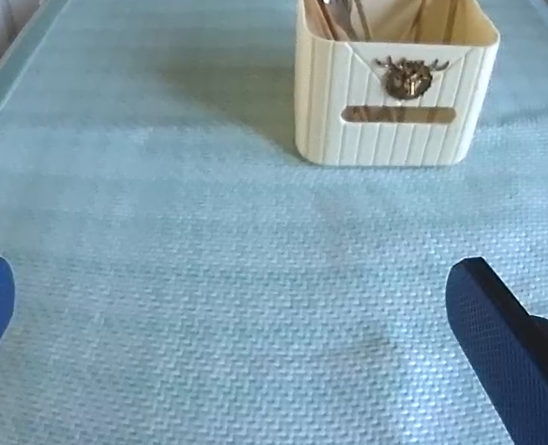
Input: Is a light blue mat in the frame? Write 1 for yes and 0 for no.
Output: 1
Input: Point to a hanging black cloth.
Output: hanging black cloth not found
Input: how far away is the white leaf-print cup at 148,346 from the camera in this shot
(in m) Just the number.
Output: no white leaf-print cup in view
Input: Let me know whether the spot at 258,341 is farther from the camera than 0.19 m. Write 1 for yes and 0 for no.
Output: 1
Input: Distance from the spot at 41,188 to the spot at 225,229 (m)? Just the number.
Output: 0.171
Input: Where in the image do you see the cream ribbed utensil holder, and how far from the camera (in m)?
Output: 395,95, 0.390 m
